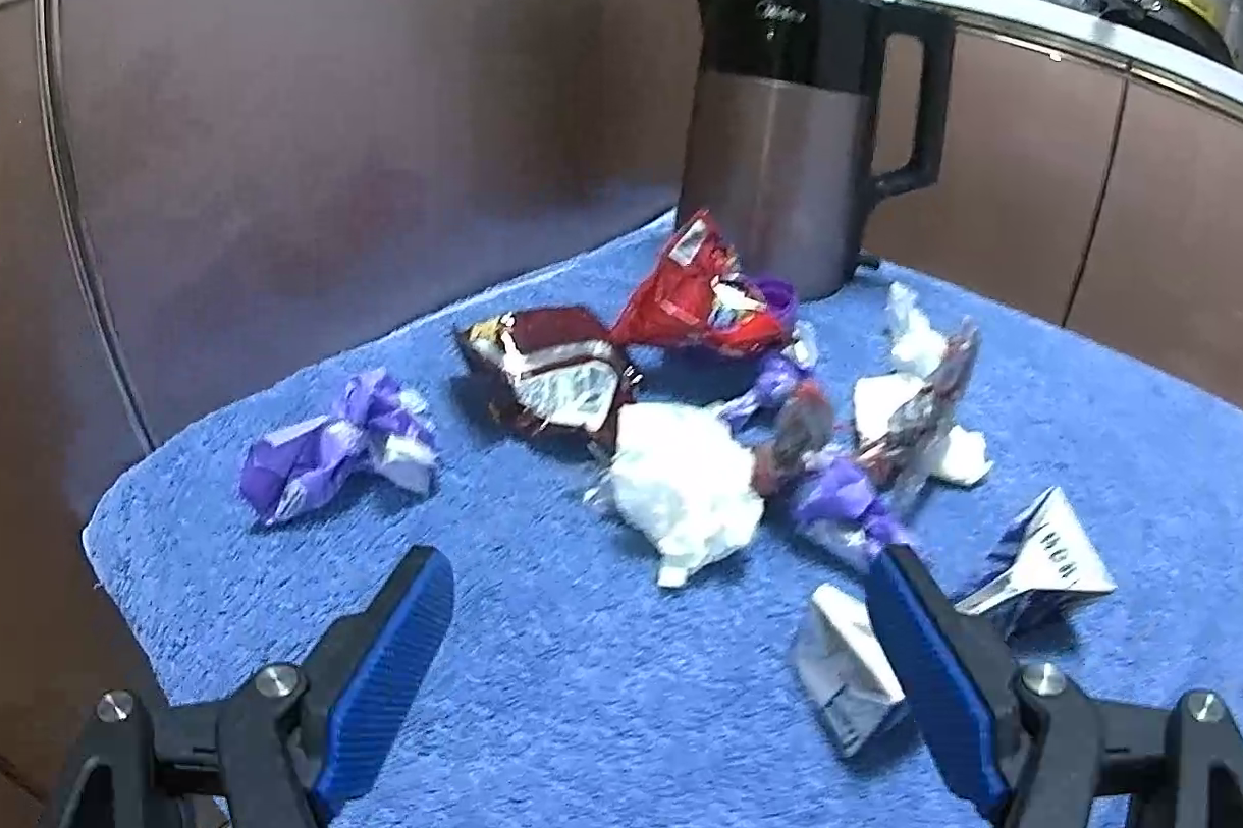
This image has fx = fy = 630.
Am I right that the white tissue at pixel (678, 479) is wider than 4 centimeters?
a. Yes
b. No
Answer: a. Yes
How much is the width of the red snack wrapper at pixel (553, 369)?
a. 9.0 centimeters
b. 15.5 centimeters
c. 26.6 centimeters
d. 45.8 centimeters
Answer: a. 9.0 centimeters
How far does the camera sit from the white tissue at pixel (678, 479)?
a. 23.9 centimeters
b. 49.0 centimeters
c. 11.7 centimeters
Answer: a. 23.9 centimeters
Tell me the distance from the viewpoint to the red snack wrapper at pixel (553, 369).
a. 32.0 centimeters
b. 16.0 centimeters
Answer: a. 32.0 centimeters
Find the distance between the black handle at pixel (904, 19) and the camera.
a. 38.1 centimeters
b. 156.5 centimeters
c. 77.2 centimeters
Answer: a. 38.1 centimeters
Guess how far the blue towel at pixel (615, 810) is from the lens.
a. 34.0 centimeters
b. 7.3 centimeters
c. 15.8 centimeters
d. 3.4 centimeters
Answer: c. 15.8 centimeters
